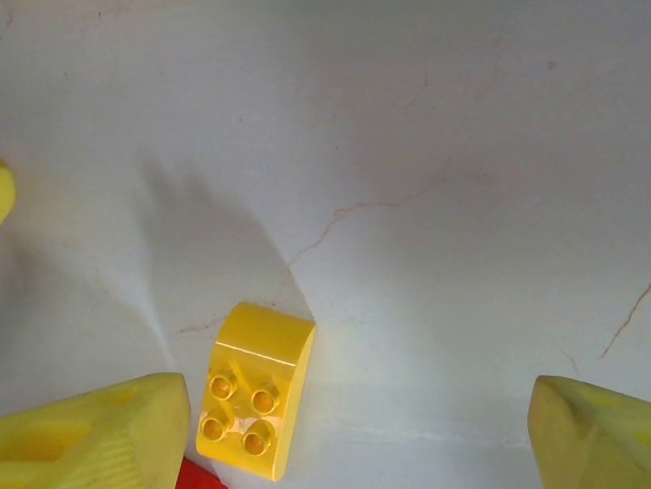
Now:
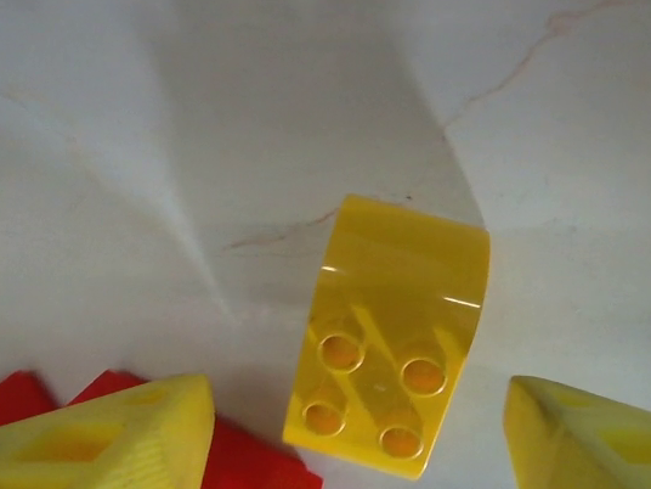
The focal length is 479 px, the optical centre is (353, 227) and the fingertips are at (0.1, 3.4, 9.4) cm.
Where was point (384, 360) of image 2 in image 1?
[246, 393]
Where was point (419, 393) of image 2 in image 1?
[261, 411]
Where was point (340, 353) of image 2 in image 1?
[221, 387]
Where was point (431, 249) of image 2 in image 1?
[277, 333]
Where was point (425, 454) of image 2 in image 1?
[271, 454]
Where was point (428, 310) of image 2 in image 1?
[269, 366]
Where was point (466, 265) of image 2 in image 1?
[293, 342]
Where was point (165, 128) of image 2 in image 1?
[146, 265]
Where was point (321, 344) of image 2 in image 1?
[211, 383]
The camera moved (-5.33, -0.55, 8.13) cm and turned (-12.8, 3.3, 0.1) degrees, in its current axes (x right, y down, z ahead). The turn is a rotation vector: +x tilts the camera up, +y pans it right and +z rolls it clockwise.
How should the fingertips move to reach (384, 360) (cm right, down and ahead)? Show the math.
Match in image 1: (246, 393)
Lens distortion: small
Corrected for the turn = (246, 393) rotated by (12.8, -3.3, -0.1) degrees = (223, 282)
Shift in x = 223 - 384 = -161 px
Pixels from centre = 223 - 353 = -130 px
Depth = (focal length · move right - pixels from centre · move ahead) / shift = (479 · (-5.33) - (-130) · 8.13) / (-161) = (-2553.07 - (-1056.9)) / (-161) = -1496.17 / (-161) = 9.3 cm
Right of the camera = (x - centre x) · depth / focal length = (384 - 353) · 9.3 / 479 = 0.6 cm
Down from the camera = (y - centre y) · depth / focal length = (360 - 227) · 9.3 / 479 = 2.6 cm
Offset = (right, down, depth) - fingertips = (0.6, 2.6, 9.3) - (0.1, 3.4, 9.4) = (0.5, -0.8, -0.1) cm
Between the fingers? yes
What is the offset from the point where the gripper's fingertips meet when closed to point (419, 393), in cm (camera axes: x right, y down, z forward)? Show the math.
Match in image 1: (261, 411)
Lens distortion: small
Corrected for the turn = (261, 411) rotated by (12.8, -3.3, -0.1) degrees = (238, 298)
Shift in x = 238 - 419 = -181 px
Pixels from centre = 238 - 353 = -115 px
Depth = (focal length · move right - pixels from centre · move ahead) / shift = (479 · (-5.33) - (-115) · 8.13) / (-181) = (-2553.07 - (-934.95)) / (-181) = -1618.12 / (-181) = 8.9 cm
Right of the camera = (x - centre x) · depth / focal length = (419 - 353) · 8.9 / 479 = 1.2 cm
Down from the camera = (y - centre y) · depth / focal length = (393 - 227) · 8.9 / 479 = 3.1 cm
Offset = (right, down, depth) - fingertips = (1.2, 3.1, 8.9) - (0.1, 3.4, 9.4) = (1.1, -0.3, -0.5) cm
Between the fingers? yes
